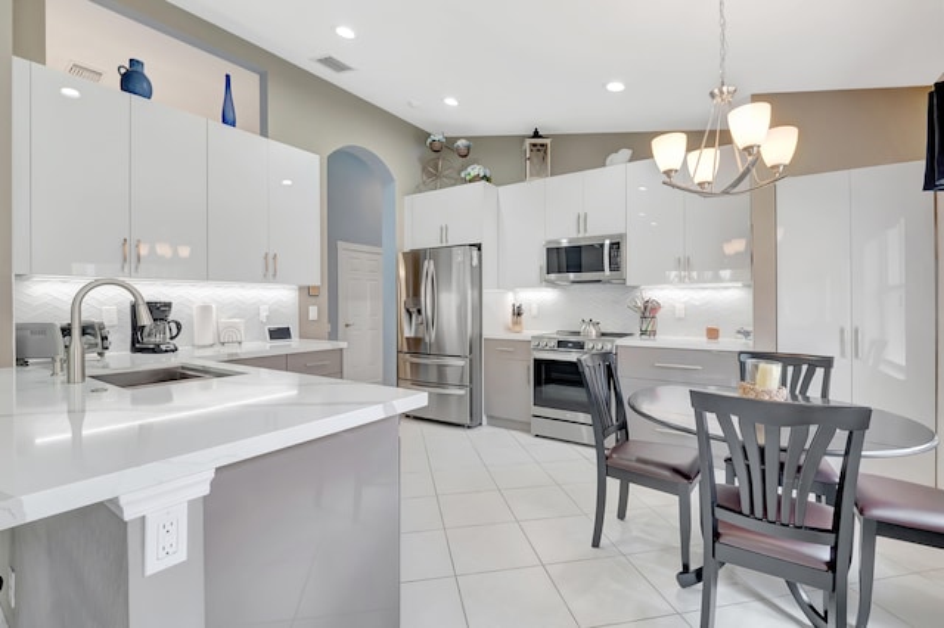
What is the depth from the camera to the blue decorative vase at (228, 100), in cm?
311.9
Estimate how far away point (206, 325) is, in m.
3.117
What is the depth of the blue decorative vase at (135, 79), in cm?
264.1
